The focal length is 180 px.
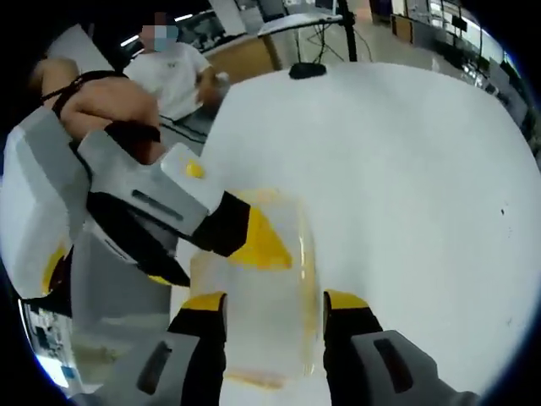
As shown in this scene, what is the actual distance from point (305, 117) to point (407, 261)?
0.282 meters

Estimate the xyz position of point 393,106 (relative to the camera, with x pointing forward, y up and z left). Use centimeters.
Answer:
(25.0, 19.9, -23.4)

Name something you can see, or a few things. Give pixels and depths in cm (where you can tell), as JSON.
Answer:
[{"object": "white shirt", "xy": [173, 72], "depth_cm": 62.5}, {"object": "wooden desk", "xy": [245, 55]}]

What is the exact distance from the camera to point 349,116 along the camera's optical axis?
0.268 metres

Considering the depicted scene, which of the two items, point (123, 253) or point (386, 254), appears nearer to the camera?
point (123, 253)

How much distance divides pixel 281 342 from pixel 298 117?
352 mm

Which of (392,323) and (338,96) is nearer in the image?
(392,323)

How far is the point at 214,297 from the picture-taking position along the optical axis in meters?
0.087

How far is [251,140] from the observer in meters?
0.309

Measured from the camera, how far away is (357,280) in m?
0.171

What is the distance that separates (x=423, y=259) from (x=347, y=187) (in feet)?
0.451

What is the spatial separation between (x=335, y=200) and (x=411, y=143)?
0.172m

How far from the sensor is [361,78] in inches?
12.26

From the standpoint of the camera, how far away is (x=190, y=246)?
0.257 meters

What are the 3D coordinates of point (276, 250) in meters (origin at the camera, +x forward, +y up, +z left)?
(0.093, -0.022, -0.002)

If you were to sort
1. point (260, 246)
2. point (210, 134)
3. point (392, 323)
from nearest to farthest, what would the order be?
point (260, 246) < point (392, 323) < point (210, 134)

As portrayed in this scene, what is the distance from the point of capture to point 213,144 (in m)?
0.345

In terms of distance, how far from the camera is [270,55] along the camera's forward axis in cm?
131.1
